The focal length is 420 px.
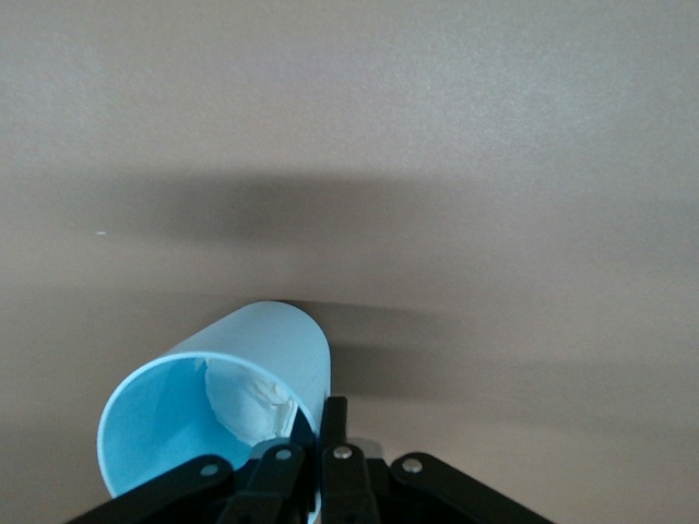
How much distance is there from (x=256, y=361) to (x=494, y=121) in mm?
135

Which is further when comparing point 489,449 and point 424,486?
point 489,449

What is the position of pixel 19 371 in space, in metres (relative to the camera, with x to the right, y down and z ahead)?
(-0.184, 0.060, 0.231)

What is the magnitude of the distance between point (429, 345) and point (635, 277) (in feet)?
0.32

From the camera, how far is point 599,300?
193 millimetres

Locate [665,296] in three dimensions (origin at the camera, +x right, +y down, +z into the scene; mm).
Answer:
(142, 15, 189)

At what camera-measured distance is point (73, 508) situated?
0.25 m

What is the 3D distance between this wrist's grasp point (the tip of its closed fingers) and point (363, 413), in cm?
6.0

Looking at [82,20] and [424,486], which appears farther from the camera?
[82,20]

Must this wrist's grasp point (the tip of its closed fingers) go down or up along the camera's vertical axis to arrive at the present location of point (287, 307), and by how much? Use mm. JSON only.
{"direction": "up", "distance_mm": 39}

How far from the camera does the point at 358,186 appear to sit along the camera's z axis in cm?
18.9

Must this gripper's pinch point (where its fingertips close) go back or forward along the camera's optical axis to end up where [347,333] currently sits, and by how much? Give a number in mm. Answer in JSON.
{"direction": "forward", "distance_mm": 44}

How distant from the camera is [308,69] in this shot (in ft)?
0.58

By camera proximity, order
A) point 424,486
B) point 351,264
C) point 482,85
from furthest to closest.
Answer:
1. point 351,264
2. point 482,85
3. point 424,486

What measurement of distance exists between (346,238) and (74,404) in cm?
18.1

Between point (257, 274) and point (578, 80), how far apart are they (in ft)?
0.53

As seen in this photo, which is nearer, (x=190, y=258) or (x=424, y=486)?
(x=424, y=486)

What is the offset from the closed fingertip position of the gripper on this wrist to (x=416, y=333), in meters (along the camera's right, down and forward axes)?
(0.042, -0.026, 0.041)

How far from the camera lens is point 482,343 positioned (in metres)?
0.20

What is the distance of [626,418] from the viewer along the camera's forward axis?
206mm

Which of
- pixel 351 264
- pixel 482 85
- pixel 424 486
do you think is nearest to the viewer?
pixel 424 486

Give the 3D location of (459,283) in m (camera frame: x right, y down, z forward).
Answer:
(0.050, 0.009, 0.196)

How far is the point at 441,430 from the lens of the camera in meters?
0.22

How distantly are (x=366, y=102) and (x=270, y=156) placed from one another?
0.05 meters

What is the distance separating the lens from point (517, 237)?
18.9 cm

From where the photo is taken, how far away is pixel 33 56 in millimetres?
187

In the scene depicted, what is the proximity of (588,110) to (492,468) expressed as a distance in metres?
0.18
